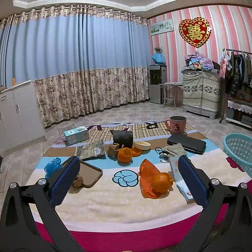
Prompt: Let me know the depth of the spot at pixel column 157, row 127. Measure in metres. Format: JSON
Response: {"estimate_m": 0.604}

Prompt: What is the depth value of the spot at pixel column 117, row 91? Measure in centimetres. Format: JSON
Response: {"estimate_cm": 280.7}

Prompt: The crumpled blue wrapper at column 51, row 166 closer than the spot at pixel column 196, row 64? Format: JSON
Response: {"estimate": true}

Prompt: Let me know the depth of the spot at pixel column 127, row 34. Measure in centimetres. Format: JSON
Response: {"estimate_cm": 238.7}

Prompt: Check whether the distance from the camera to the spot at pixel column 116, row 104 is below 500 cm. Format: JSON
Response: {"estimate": true}

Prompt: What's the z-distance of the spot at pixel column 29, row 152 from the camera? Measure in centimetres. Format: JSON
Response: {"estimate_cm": 122.7}

